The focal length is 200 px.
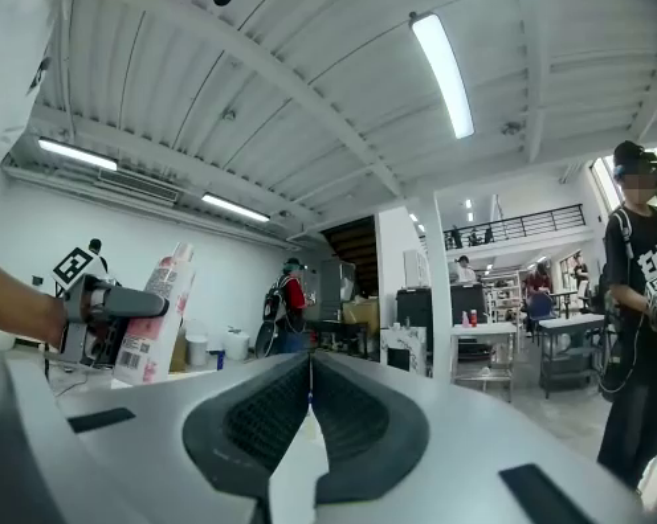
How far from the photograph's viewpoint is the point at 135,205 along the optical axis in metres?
2.331

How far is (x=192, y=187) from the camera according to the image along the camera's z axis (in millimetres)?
2713

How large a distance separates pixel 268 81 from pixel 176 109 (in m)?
1.009

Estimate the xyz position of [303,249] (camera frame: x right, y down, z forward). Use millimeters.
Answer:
(-683, -351, 5549)

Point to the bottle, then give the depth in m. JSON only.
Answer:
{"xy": [174, 301], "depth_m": 0.214}

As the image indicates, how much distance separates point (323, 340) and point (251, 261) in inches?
93.97

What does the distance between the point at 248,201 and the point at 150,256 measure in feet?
6.759

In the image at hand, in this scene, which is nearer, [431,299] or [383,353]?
[383,353]

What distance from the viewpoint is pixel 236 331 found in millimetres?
3699

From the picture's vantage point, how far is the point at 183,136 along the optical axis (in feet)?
5.708

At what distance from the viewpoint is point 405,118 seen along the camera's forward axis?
5.706ft

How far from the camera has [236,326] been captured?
3893 millimetres

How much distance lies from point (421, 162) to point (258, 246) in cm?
378.8

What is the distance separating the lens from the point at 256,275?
14.564 ft

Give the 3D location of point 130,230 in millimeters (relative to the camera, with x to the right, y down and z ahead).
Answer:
(-3431, -515, 2518)

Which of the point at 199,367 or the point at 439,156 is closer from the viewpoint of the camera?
the point at 439,156

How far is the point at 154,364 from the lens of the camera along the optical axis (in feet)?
0.552

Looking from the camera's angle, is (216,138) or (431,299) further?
(431,299)
